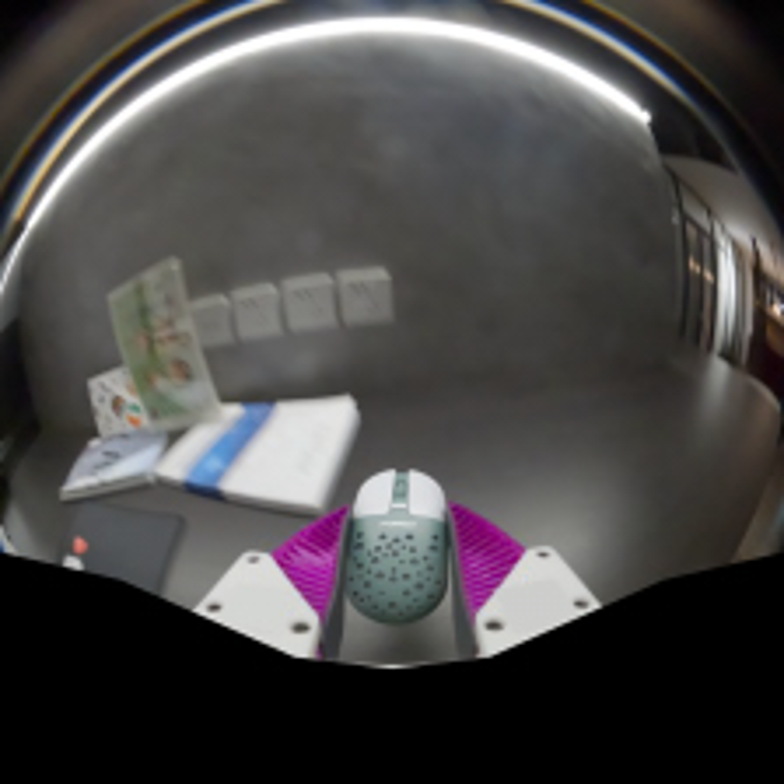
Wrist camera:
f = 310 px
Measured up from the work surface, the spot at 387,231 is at 0.311 m.
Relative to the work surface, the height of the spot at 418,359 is 0.063 m.
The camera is 0.268 m above the work surface.
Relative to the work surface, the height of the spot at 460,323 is 0.130 m.
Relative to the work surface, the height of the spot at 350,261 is 0.260 m.
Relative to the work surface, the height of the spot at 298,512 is 0.000 m.
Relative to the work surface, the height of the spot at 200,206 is 0.429 m.
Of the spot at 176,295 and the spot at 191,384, the spot at 176,295 is higher.
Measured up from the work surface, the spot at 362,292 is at 0.203 m.
